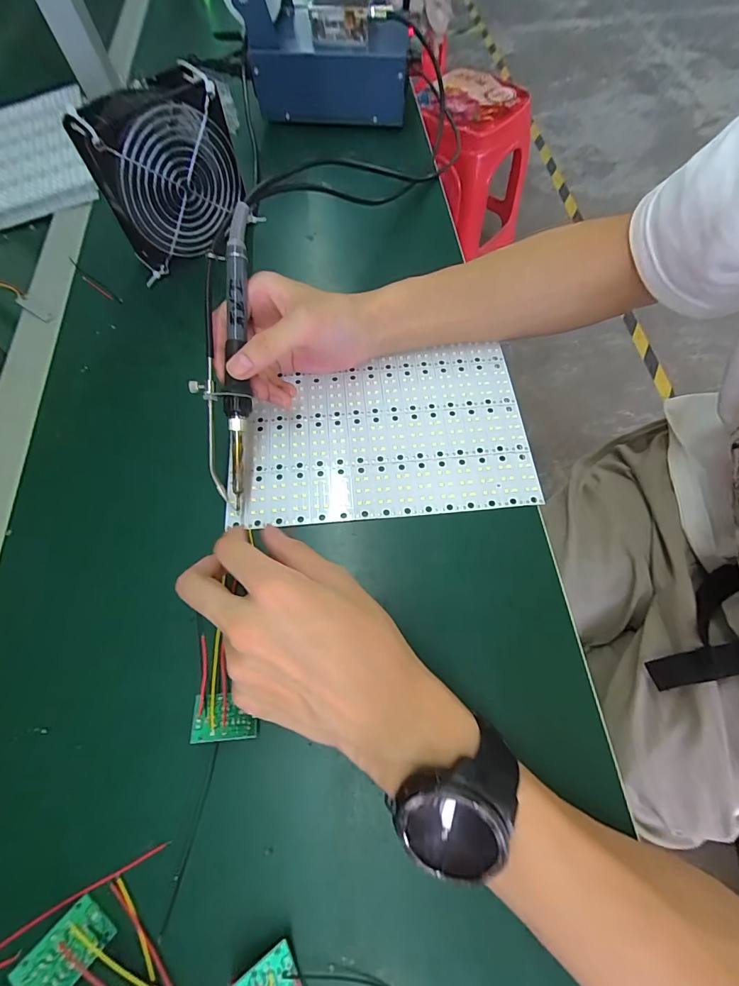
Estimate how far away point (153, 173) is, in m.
0.344
